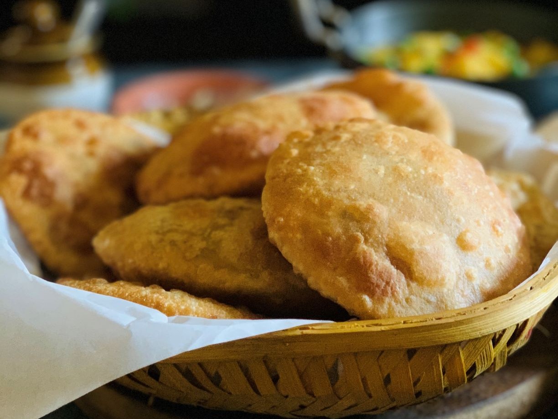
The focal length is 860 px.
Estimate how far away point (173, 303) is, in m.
0.37
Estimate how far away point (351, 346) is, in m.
0.35
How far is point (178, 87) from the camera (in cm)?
72.9
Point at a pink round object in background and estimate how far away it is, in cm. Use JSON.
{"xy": [184, 90], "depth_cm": 73.0}
